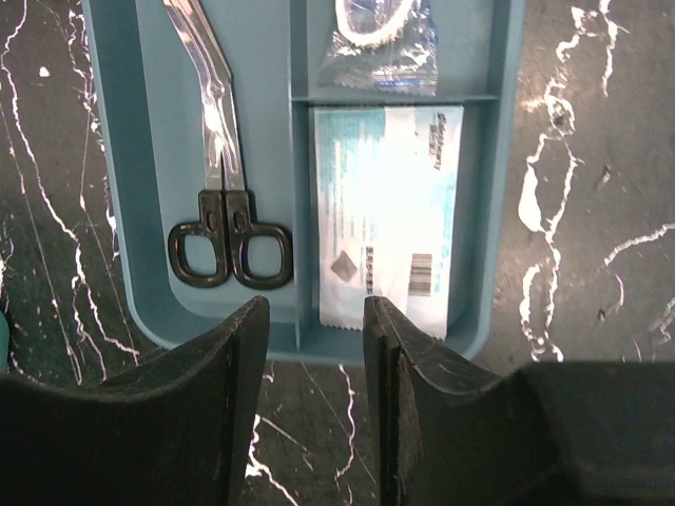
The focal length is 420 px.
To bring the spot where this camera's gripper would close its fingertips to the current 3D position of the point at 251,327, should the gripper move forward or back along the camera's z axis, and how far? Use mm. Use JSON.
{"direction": "back", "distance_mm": 36}

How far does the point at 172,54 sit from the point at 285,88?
0.052 metres

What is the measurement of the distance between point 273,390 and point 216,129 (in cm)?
13.4

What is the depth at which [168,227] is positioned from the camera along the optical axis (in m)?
0.201

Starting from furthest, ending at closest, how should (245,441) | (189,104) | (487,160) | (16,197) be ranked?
(16,197) → (189,104) → (487,160) → (245,441)

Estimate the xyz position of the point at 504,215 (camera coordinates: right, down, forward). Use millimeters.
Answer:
(71, -18, 176)

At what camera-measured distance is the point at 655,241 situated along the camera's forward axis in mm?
170

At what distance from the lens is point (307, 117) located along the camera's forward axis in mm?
171

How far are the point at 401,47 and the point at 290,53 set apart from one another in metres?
0.041

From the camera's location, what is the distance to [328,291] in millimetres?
196

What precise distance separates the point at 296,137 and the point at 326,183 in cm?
2.4

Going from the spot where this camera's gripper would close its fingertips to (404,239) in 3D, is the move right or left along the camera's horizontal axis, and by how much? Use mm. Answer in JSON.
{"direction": "right", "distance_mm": 37}

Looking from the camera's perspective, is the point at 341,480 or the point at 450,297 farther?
the point at 341,480

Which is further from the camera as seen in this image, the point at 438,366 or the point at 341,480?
the point at 341,480

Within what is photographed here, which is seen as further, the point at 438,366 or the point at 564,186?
the point at 564,186

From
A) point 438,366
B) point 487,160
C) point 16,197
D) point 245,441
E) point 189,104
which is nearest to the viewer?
point 438,366

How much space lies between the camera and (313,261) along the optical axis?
19.3 cm

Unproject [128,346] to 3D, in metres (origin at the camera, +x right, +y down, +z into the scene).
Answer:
(-0.116, 0.049, 0.227)

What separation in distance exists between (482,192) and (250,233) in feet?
0.336

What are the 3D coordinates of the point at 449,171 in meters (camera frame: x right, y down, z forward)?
(0.045, -0.035, 0.169)

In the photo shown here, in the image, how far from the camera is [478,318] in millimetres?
164

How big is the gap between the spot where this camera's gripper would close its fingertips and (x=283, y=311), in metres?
0.059

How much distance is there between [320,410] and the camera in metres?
0.219

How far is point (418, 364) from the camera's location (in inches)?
3.24

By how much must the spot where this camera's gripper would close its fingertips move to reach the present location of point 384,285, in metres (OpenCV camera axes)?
(0.029, -0.004, 0.038)

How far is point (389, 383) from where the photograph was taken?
8.7 cm

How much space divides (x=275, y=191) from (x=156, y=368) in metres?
0.119
